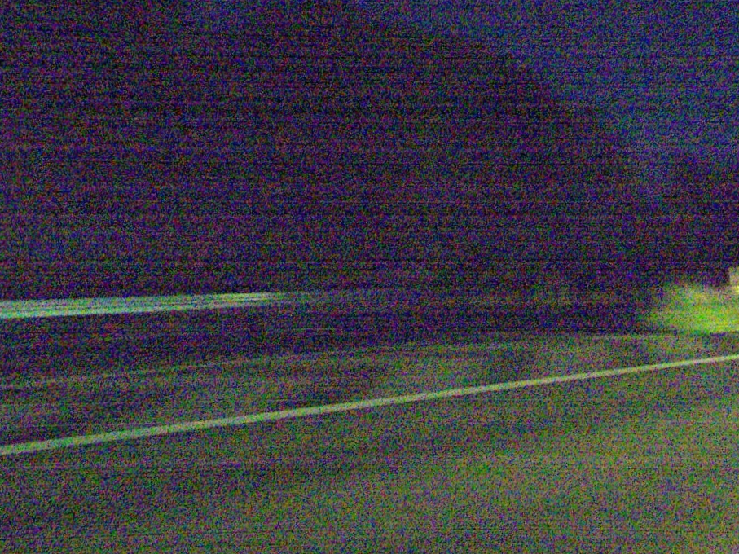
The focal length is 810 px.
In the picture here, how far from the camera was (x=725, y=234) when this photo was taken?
5137 centimetres

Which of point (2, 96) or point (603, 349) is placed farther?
point (2, 96)

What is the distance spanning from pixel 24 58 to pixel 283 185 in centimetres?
870

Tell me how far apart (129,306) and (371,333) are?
4.89 m

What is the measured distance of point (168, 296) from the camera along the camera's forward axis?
21.7 meters

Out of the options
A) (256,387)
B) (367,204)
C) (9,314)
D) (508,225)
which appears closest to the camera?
(256,387)

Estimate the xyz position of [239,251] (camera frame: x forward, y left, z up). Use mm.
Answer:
(23467, 3586, 700)

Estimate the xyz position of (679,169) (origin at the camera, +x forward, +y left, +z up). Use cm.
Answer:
(5267, -2100, 705)

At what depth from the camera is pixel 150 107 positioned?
20812 mm

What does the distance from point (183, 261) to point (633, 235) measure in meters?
22.8

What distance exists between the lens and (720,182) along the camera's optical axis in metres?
50.6

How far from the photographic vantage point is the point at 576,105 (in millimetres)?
36933

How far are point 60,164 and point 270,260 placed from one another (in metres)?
6.36

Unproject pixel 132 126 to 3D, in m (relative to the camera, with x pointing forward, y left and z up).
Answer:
(19.25, 5.32, 3.30)

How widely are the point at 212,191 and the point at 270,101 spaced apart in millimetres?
3805

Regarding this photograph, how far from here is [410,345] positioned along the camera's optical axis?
13.9m

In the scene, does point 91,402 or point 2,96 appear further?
point 2,96

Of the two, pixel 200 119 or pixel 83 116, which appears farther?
pixel 200 119

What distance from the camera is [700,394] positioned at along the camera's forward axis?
8.82m

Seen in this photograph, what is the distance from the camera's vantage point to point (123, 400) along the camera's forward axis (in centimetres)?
880

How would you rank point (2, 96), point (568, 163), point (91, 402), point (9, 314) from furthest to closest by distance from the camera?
point (568, 163) > point (2, 96) > point (9, 314) > point (91, 402)

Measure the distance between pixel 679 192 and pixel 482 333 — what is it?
4111 centimetres

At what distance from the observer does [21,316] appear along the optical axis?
1561 centimetres
